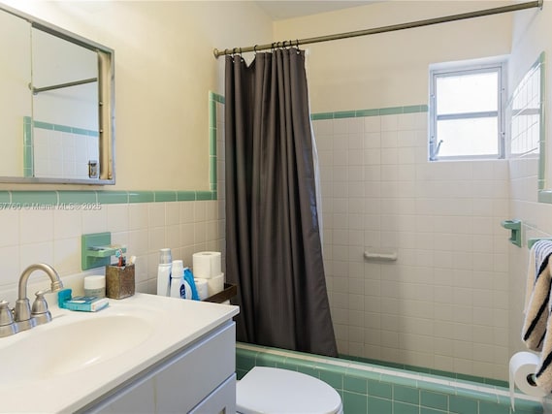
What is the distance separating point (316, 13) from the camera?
2.68 m

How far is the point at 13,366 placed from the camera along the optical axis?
35.7 inches

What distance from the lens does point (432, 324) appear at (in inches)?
95.8

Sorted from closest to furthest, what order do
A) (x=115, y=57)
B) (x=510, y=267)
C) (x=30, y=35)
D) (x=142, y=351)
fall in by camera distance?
1. (x=142, y=351)
2. (x=30, y=35)
3. (x=115, y=57)
4. (x=510, y=267)

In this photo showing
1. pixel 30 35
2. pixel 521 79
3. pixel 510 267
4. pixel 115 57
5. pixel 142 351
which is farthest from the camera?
pixel 510 267

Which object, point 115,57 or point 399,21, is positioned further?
point 399,21

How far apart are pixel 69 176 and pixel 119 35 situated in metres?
0.63

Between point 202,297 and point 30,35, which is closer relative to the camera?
point 30,35

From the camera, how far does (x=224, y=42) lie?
85.3 inches

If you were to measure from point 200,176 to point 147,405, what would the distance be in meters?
1.28

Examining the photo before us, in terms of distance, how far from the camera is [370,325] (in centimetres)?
259

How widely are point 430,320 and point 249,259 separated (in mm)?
1364

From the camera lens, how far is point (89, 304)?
1160 mm

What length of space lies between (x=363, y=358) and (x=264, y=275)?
1203 millimetres

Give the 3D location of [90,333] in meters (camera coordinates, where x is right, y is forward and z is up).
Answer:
(-0.55, 1.10, -0.38)

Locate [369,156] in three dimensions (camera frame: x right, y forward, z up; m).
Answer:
(0.66, 2.55, 0.36)

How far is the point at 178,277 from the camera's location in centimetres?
147

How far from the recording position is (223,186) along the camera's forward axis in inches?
83.8

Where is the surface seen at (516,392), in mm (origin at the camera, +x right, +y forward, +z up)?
(990, 1462, -762)

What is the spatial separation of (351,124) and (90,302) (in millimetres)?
2025

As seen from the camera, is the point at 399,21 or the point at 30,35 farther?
the point at 399,21

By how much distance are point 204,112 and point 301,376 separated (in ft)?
4.61

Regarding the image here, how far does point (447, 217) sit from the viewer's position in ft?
7.81
